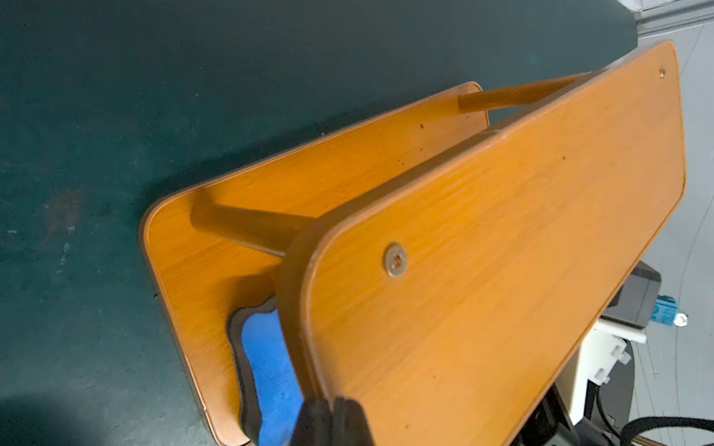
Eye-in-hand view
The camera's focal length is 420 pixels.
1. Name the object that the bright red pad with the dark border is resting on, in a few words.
The pad is blue; it's on the lower board.
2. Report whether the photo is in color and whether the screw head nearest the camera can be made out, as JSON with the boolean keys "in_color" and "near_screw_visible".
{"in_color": true, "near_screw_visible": true}
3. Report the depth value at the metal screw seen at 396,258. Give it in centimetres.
around 9.8 centimetres
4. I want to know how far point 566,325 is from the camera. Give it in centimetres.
around 16.9 centimetres
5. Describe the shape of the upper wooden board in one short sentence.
It is a long rectangle with rounded corners.
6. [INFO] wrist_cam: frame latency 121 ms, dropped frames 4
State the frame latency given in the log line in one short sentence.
The frame latency is 121 ms.
